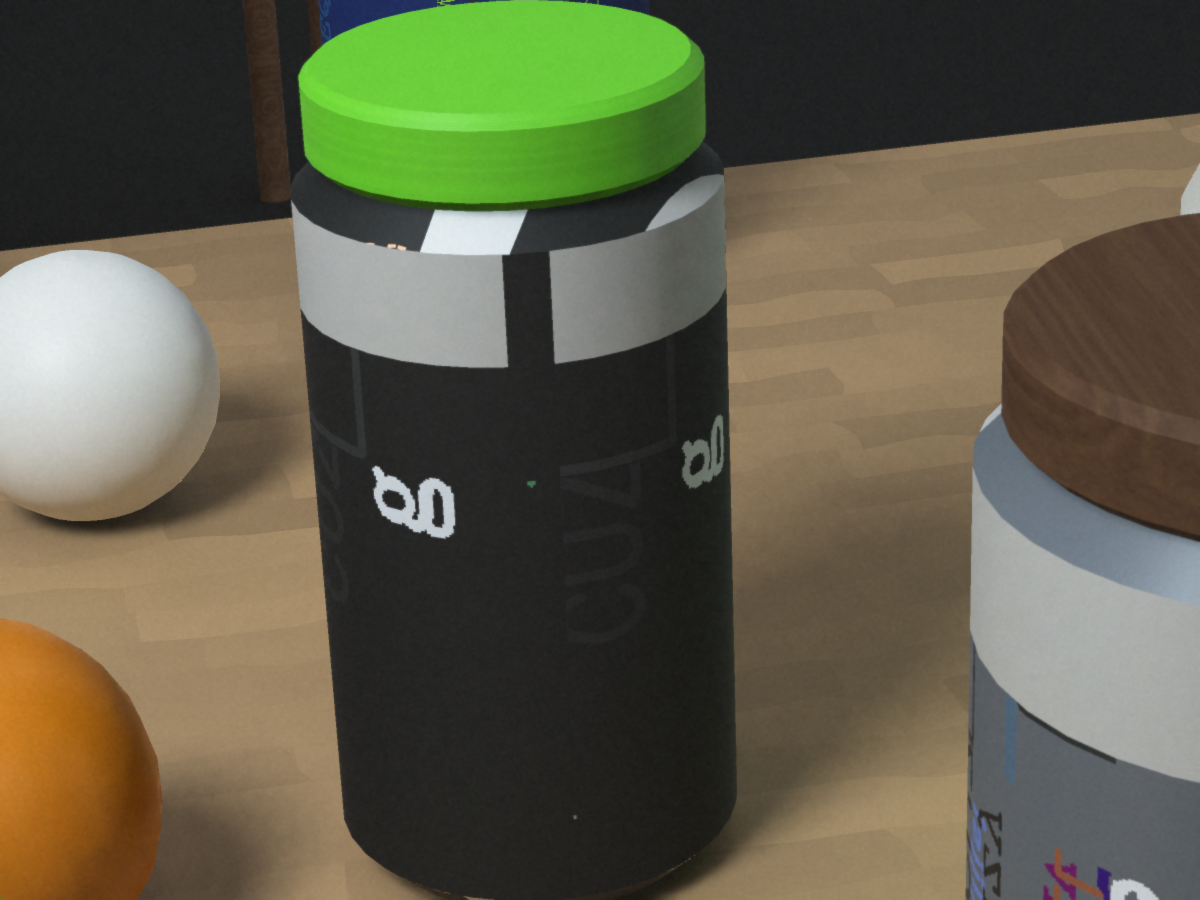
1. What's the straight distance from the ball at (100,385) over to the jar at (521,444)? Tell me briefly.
Best guess: 17.4 centimetres.
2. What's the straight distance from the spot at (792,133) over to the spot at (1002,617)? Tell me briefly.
Best guess: 245.4 centimetres.
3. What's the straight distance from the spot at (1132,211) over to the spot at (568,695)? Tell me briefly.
Best guess: 35.7 centimetres.
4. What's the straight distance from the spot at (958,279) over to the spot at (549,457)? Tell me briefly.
Best guess: 30.8 centimetres.
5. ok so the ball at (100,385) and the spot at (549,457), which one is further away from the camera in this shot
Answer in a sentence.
The ball at (100,385), it's more distant.
